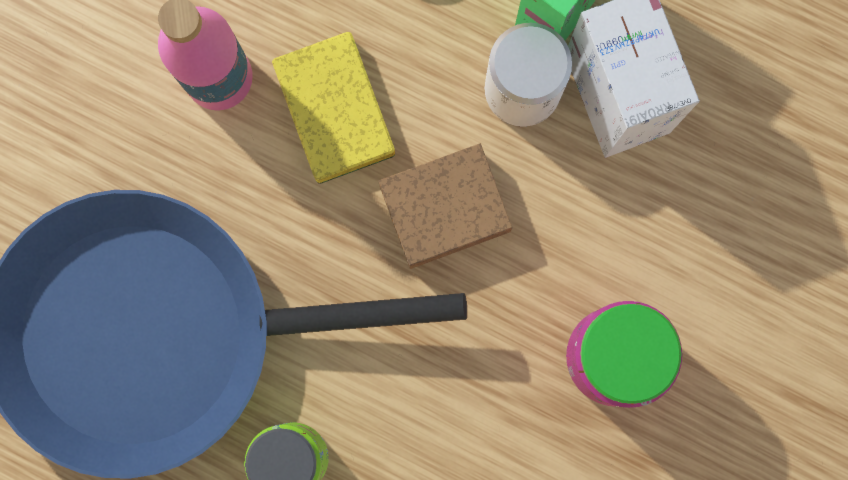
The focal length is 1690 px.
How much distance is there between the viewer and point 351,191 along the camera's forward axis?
1.459m

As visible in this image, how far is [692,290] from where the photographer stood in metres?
1.451

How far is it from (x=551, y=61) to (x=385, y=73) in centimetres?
18.3

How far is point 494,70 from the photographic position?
4.414 feet

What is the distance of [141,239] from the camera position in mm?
1452

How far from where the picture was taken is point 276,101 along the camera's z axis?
4.812ft

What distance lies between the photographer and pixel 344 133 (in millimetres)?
1435

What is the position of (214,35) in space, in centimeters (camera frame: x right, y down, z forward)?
(-16.1, -15.7, 130.0)

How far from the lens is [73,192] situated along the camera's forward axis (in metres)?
1.460

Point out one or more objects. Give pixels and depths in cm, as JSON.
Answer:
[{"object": "box", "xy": [630, 73], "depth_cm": 129.9}, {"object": "pan", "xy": [145, 332], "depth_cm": 144.5}]

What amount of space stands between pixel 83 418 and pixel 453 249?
0.347m

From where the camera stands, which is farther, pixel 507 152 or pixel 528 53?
pixel 507 152

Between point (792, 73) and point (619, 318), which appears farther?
point (792, 73)

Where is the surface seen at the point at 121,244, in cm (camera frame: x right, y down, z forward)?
(-26.0, 0.4, 145.2)

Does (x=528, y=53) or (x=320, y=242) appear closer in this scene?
(x=528, y=53)

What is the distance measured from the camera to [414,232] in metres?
1.414

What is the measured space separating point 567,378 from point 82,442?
414mm

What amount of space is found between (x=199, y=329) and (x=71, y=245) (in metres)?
0.132
